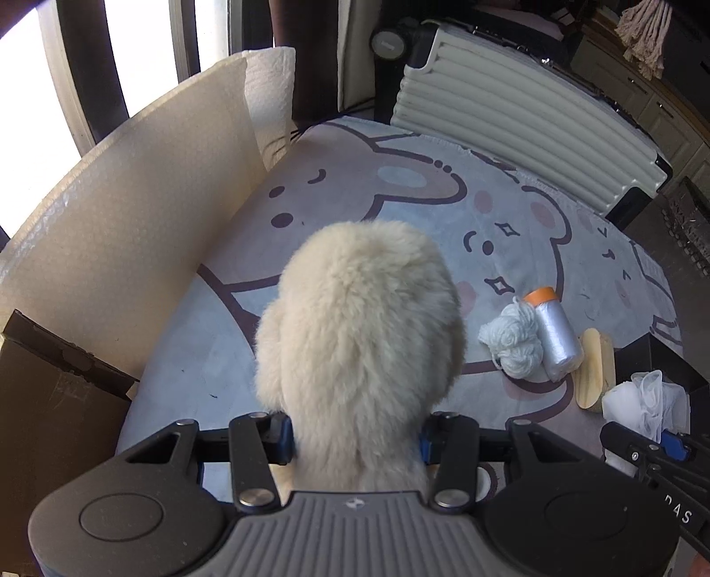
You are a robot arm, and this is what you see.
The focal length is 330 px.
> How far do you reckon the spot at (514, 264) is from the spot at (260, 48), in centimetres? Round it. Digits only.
49
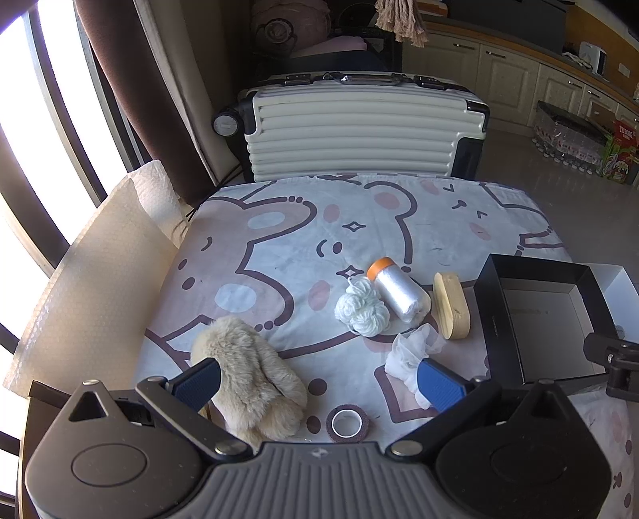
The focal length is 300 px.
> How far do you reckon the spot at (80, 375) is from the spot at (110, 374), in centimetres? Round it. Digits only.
5
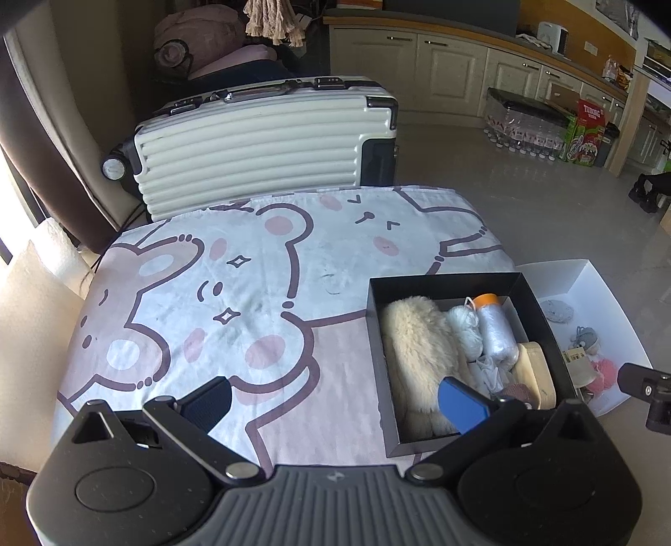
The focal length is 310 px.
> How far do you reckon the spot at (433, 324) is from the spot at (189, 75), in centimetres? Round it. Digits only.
74
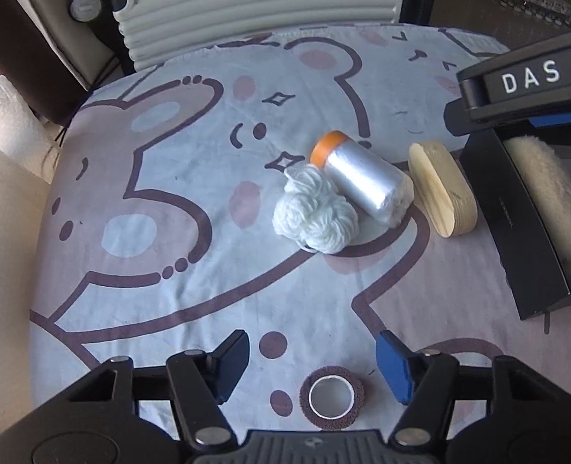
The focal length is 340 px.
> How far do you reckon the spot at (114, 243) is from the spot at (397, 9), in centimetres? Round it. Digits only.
51
